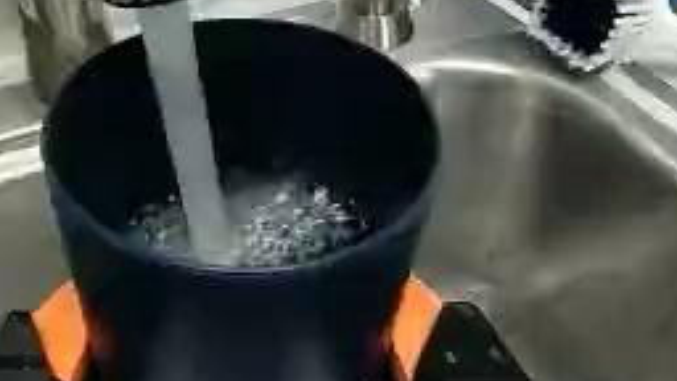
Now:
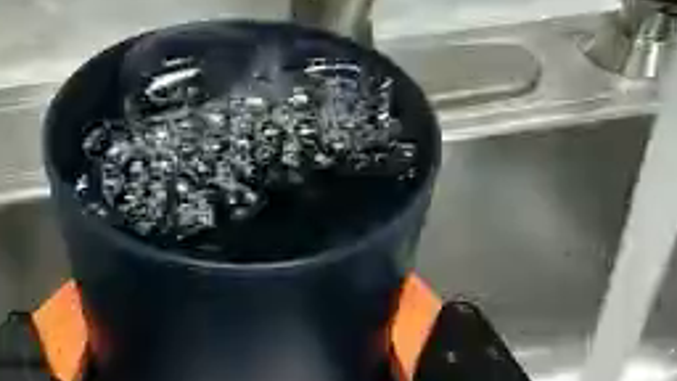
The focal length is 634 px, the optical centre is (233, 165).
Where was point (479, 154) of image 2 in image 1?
hidden
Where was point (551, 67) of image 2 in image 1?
hidden
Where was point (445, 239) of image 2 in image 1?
hidden
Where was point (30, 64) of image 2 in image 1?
out of view
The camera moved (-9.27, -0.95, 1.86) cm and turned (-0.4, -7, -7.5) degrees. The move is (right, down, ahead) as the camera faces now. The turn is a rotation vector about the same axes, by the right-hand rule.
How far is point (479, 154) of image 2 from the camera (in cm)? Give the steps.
In image 1: hidden, so can't triangulate
Estimated depth ≈ 35.9 cm
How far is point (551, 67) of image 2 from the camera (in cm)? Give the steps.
In image 1: hidden, so can't triangulate
Estimated depth ≈ 38.9 cm
